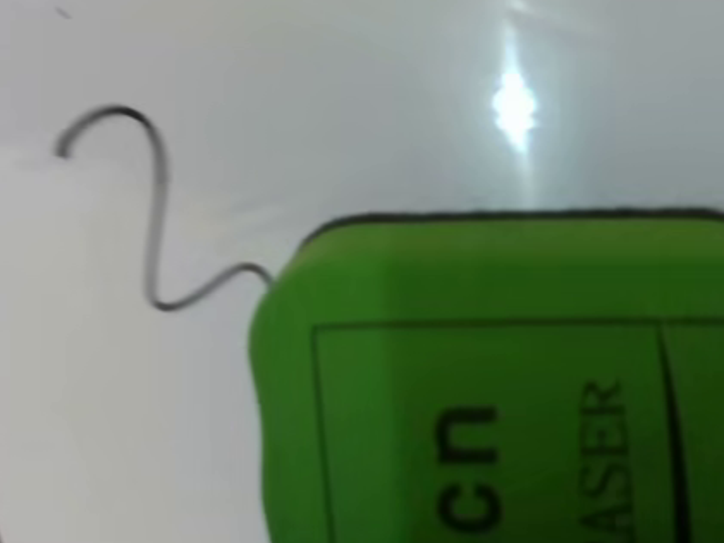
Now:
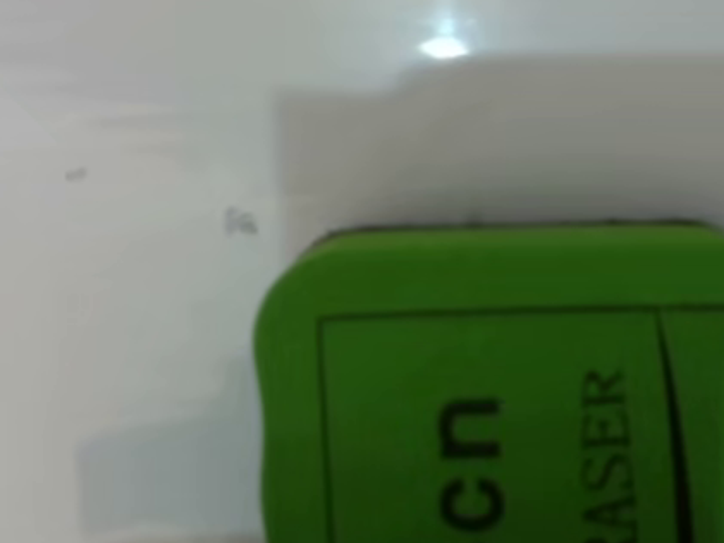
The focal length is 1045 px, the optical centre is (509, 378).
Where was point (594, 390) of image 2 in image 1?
moved
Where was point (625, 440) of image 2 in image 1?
moved
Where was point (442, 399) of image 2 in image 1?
moved
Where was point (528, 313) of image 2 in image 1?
moved
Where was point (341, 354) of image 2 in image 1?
moved
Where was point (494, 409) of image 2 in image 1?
moved
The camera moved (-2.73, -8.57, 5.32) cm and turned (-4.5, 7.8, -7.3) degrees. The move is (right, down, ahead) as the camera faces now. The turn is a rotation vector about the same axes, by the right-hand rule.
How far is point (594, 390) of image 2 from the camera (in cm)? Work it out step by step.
Same point in image 1: it moved, so can't triangulate
Depth ≈ 10.5 cm
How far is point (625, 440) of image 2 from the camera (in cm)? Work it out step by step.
Same point in image 1: it moved, so can't triangulate
Depth ≈ 10.6 cm
